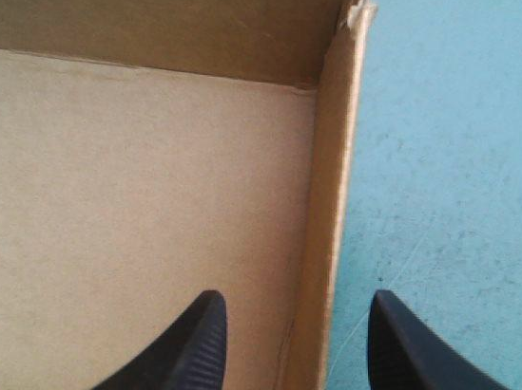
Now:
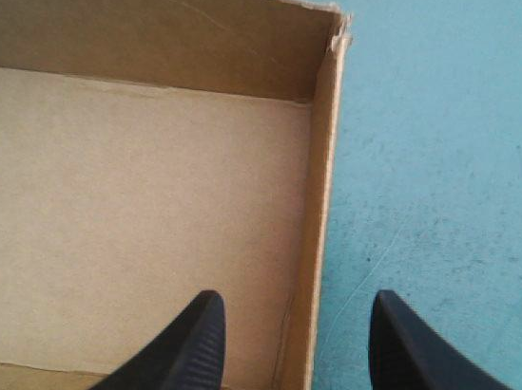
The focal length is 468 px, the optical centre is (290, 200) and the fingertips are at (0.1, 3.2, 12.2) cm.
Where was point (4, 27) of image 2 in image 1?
out of view
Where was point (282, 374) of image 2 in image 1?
out of view
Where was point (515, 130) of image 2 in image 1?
out of view
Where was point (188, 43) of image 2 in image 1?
[157, 12]
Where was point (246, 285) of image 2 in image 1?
[237, 308]
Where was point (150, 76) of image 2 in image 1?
[116, 54]
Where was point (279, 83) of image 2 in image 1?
[276, 63]
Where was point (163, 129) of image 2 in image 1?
[133, 120]
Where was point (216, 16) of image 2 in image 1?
out of view
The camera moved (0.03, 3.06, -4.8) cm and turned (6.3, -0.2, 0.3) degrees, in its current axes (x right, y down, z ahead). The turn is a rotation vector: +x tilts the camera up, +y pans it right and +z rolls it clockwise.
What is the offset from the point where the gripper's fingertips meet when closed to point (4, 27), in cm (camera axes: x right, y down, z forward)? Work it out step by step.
Match in image 1: out of view, so can't triangulate
Depth ≈ 24.1 cm
Right of the camera ≈ -14.5 cm
Down from the camera ≈ -8.8 cm
Offset = (right, down, depth) - fingertips = (-14.5, -8.8, 24.1) - (0.1, 3.2, 12.2) = (-14.6, -12.0, 11.9) cm
Between the fingers? no
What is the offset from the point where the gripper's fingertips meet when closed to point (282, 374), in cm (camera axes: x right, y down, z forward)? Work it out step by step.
Match in image 1: out of view, so can't triangulate
Depth ≈ 26.5 cm
Right of the camera = (x - centre x) * depth / focal length = (282 - 290) * 26.5 / 468 = -0.5 cm
Down from the camera = (y - centre y) * depth / focal length = (374 - 200) * 26.5 / 468 = 9.9 cm
Offset = (right, down, depth) - fingertips = (-0.5, 9.9, 26.5) - (0.1, 3.2, 12.2) = (-0.6, 6.7, 14.3) cm
Between the fingers? no
